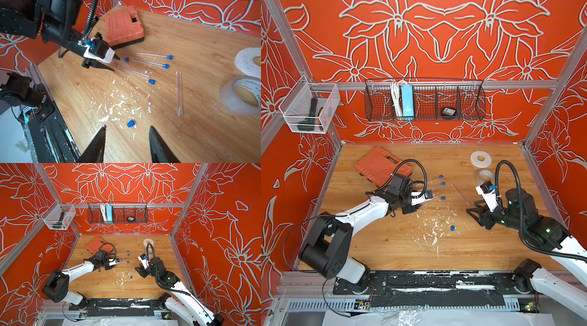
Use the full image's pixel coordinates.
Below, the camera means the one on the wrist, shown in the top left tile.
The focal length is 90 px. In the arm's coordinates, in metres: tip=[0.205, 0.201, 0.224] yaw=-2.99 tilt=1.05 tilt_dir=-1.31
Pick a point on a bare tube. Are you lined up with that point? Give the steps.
Bare tube: at (179, 91)
Where the gripper would land if lowered vertically: (142, 139)
Error right in the picture ~ 0.137 m
Error up in the picture ~ 0.128 m
Picture right, in the arm's axes = (cos(yaw), sin(yaw)) = (cos(-2.99), sin(-2.99)) = (-0.989, -0.151)
Picture up, in the arm's axes = (-sin(yaw), cos(yaw)) = (0.151, -0.989)
Move = error right * picture right + error up * picture up = 0.137 * (-0.989, -0.151) + 0.128 * (0.151, -0.989) = (-0.116, -0.147) m
New position = tip + move = (0.205, 0.201) + (-0.116, -0.147) = (0.089, 0.054) m
Length of the move = sqrt((-0.116)**2 + (-0.147)**2) = 0.187 m
Lined up (within 0.02 m)? 0.187 >= 0.02, so no
